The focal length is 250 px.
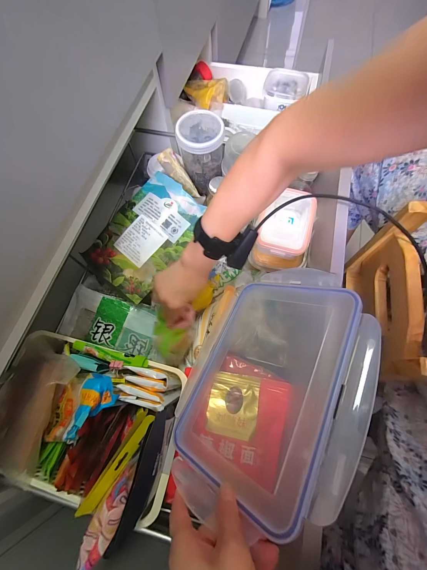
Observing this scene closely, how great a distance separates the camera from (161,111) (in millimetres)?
592

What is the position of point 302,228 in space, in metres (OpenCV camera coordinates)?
(0.157, -0.100, 0.431)

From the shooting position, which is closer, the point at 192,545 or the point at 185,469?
the point at 192,545

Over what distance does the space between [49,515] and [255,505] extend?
0.397 m

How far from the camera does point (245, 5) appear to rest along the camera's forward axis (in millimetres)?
1139

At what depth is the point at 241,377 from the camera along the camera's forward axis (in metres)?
0.395

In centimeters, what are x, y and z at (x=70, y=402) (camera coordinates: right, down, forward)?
(-21.0, 17.2, 36.2)

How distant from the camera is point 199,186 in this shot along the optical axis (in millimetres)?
596

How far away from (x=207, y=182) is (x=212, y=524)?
0.586 meters

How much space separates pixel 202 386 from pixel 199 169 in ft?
1.460

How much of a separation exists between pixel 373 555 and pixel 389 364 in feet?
0.643

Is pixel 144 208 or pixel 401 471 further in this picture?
pixel 144 208

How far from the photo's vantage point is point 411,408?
13.32 inches

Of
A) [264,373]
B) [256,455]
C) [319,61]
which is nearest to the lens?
[256,455]

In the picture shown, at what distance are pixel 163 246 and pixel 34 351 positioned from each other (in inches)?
11.66

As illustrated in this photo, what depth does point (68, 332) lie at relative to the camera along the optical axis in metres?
0.513

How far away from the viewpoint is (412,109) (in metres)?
0.161

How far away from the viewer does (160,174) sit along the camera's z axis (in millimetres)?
543

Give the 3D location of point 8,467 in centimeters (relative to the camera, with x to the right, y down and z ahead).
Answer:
(-29.3, 26.1, 35.1)

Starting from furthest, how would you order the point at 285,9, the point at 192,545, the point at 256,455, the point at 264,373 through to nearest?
the point at 285,9 → the point at 264,373 → the point at 256,455 → the point at 192,545

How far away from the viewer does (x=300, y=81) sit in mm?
742

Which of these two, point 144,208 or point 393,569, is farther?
point 144,208

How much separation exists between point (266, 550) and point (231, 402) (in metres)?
0.176
